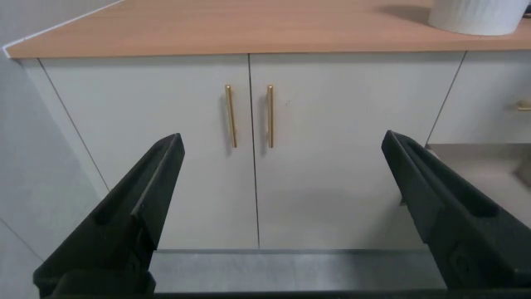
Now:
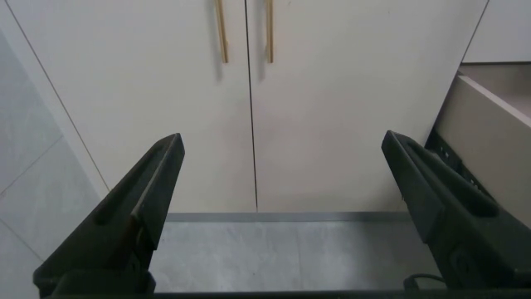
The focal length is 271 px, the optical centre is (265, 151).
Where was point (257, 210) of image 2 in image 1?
[259, 247]
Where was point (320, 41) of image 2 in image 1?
[312, 129]
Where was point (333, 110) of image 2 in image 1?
[323, 175]
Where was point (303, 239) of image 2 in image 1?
[299, 271]
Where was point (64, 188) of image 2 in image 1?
hidden
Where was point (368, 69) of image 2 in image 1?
[352, 147]
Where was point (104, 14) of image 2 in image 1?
[136, 110]
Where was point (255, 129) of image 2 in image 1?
[257, 188]
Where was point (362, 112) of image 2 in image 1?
[348, 177]
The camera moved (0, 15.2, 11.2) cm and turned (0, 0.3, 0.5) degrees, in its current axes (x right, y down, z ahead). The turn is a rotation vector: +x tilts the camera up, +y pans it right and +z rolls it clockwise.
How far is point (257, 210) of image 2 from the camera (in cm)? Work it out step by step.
Same point in image 1: (259, 247)
Lens distortion: small
With the camera's turn undone = (259, 247) rotated by (0, -0.3, -0.5) degrees = (258, 247)
Disparity in y = 247 − 210 = 37 px
Pixels from centre = 247 − 151 = 96 px
Depth = (focal length × move down − pixels from centre × move ahead) / disparity = (271 × 15.2 − 96 × 11.2) / 37 = (4119.2 − 1075.2) / 37 = 3044 / 37 = 82.3 cm
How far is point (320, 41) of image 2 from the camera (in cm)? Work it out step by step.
Same point in image 1: (312, 129)
Lens distortion: small
With the camera's turn undone = (312, 129) rotated by (0, -0.3, -0.5) degrees = (310, 129)
Disparity in y = 129 − 41 = 88 px
Pixels from centre = 129 − 151 = -22 px
Depth = (focal length × move down − pixels from centre × move ahead) / disparity = (271 × 15.2 − (-22) × 11.2) / 88 = (4119.2 − (-246.4)) / 88 = 4365.6 / 88 = 49.6 cm
